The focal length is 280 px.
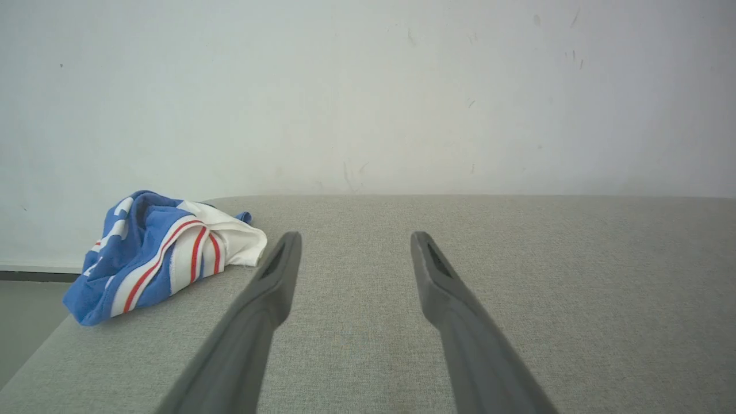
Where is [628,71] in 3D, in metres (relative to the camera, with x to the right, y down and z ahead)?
(0.469, -0.231, 0.490)

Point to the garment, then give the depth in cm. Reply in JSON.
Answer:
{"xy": [161, 252], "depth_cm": 27.5}

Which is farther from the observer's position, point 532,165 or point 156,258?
point 532,165

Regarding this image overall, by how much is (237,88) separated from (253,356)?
0.56 m

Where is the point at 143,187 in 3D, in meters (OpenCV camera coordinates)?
(-0.518, -0.030, 0.650)

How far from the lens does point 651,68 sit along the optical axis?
485 mm

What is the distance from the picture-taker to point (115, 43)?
1.584ft

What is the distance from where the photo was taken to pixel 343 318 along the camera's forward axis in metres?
0.26

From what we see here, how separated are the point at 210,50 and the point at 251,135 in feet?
0.53

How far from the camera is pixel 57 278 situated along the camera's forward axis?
2.783 ft

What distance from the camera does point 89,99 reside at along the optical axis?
538mm

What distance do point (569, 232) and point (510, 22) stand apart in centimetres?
34.8

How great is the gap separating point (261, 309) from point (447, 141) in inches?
21.81

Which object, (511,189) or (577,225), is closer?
(577,225)

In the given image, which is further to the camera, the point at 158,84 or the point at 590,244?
the point at 158,84

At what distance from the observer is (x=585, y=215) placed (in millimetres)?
406

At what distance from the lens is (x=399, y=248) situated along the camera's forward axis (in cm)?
33.7

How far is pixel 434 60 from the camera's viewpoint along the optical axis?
0.49m
